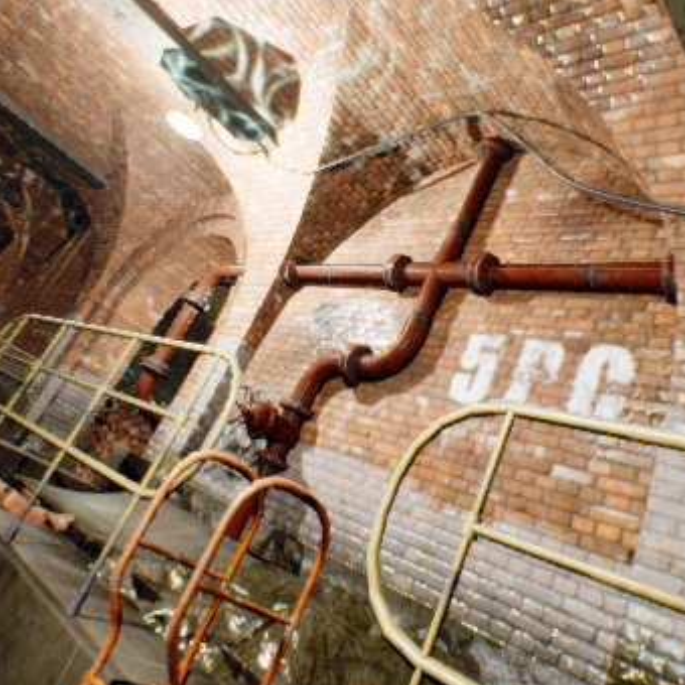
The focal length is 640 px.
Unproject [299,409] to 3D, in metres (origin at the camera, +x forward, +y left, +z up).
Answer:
(6.03, 0.39, -0.57)

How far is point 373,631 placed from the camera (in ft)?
14.2

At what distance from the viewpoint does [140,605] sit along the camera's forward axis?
3.90 m

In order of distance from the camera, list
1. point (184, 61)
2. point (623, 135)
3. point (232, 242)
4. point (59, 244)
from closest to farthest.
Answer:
1. point (623, 135)
2. point (184, 61)
3. point (232, 242)
4. point (59, 244)

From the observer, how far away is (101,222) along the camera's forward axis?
37.6ft

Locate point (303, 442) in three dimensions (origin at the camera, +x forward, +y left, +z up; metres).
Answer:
(6.06, 0.35, -0.86)

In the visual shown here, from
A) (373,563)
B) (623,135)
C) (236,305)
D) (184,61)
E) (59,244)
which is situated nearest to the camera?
(373,563)

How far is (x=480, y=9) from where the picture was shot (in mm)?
4683

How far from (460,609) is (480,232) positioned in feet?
10.5

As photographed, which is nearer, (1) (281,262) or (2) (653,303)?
(2) (653,303)

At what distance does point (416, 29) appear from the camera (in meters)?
5.31

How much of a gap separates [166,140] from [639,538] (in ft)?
27.1

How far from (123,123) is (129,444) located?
664 centimetres

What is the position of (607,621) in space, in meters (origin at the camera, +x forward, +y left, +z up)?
(3.75, -1.45, -1.48)

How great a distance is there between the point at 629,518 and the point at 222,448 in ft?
13.4

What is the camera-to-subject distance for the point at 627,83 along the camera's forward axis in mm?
4251

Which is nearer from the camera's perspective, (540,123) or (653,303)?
(653,303)

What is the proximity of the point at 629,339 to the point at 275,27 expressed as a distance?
4.26 m

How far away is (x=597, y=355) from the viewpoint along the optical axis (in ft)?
15.0

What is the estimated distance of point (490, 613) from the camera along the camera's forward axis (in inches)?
165

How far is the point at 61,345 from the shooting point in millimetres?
10833

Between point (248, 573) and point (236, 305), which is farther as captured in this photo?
point (236, 305)

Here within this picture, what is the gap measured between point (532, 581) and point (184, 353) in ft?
45.6
